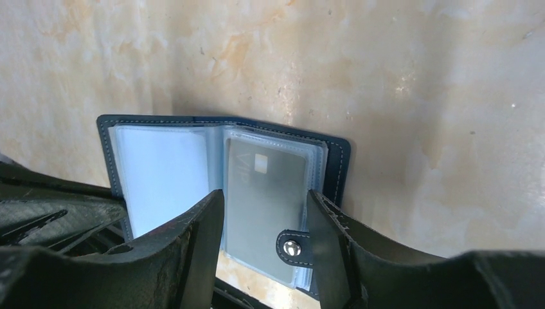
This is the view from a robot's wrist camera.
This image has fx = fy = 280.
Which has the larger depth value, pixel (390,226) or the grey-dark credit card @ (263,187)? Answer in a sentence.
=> The grey-dark credit card @ (263,187) sits farther back.
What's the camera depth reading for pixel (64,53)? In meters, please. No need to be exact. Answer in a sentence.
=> It's roughly 0.28 m from the lens.
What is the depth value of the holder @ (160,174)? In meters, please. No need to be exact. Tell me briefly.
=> 0.17 m.
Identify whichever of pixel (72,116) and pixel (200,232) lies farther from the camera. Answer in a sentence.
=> That would be pixel (72,116).
